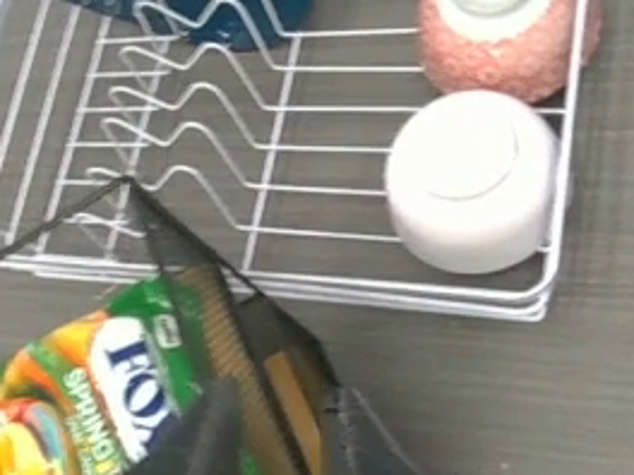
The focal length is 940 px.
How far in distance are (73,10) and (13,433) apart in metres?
0.45

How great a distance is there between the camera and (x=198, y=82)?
69.6 cm

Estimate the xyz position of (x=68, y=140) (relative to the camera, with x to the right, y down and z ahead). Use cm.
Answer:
(-19.4, -7.5, 73.2)

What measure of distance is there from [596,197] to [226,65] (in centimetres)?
28.4

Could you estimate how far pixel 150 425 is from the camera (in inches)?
15.90

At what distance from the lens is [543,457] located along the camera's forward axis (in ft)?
1.72

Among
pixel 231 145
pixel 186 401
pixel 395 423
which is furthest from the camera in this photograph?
pixel 231 145

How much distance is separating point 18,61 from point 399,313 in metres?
0.41

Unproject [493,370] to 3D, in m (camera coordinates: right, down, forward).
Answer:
(0.103, 0.078, 0.551)

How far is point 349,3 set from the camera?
0.67m

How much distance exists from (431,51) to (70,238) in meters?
0.30

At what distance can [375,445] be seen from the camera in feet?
0.35

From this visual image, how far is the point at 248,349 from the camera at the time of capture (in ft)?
1.44

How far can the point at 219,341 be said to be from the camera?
0.43 meters

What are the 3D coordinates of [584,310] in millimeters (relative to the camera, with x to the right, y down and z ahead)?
(154, 43, 544)

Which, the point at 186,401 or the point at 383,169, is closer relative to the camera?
the point at 186,401

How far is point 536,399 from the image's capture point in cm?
53.6

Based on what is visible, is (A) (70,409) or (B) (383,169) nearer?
(A) (70,409)

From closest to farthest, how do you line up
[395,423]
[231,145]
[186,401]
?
[186,401] → [395,423] → [231,145]

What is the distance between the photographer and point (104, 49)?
2.453 feet

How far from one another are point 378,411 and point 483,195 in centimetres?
14.8

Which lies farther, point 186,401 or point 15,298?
point 15,298

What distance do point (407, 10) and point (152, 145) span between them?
206 mm
